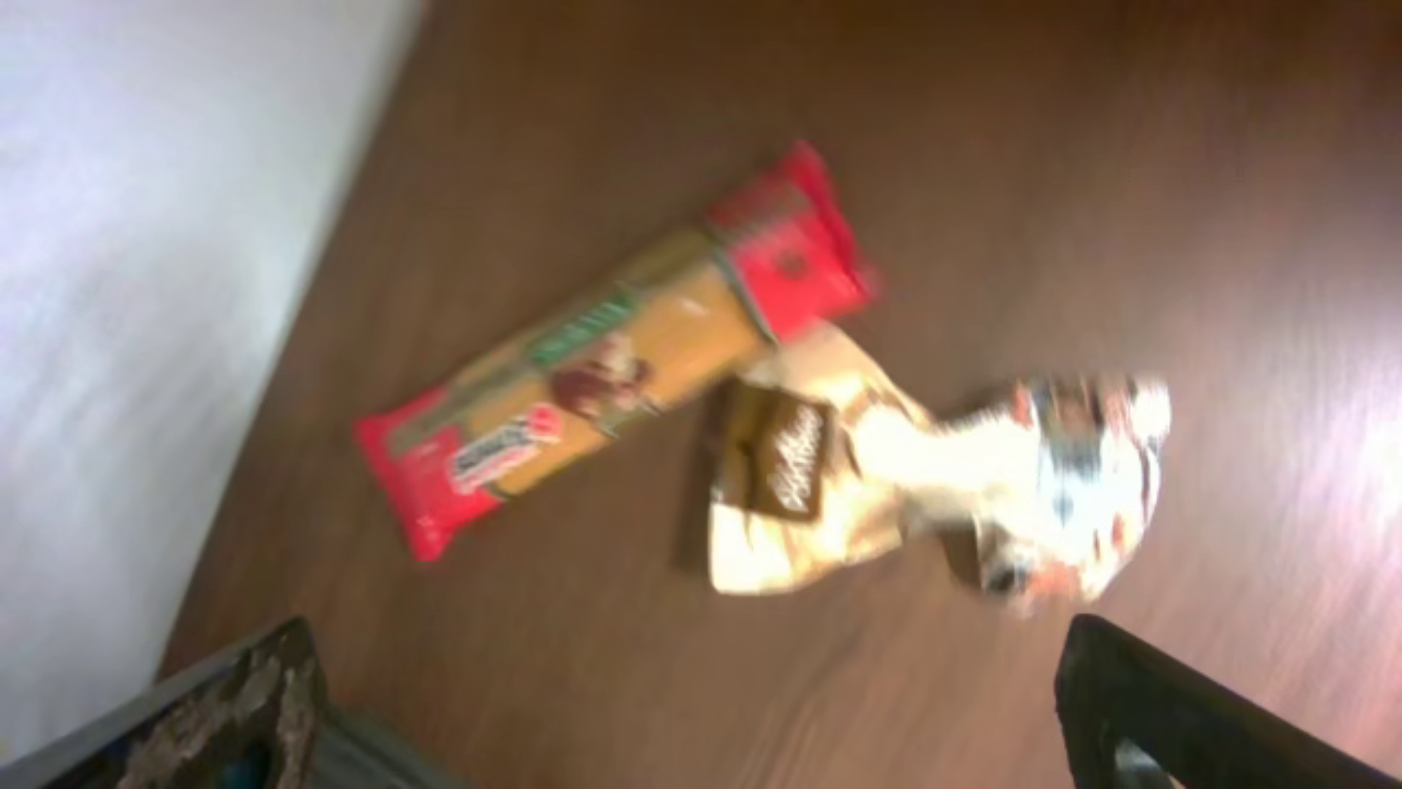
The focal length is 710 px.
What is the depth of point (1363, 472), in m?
0.34
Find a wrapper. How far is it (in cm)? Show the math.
Location: (741, 277)
Edges: (385, 488), (839, 219)
Size in pixels = √((839 − 385)² + (488 − 219)²) = 528 px
Physical size ≈ 30.6 cm
Distance from the camera = focal length × physical size ÷ size in pixels = 710 × 30.6 ÷ 528 = 41.1 cm
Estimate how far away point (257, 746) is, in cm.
7.7
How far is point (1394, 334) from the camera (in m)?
0.34
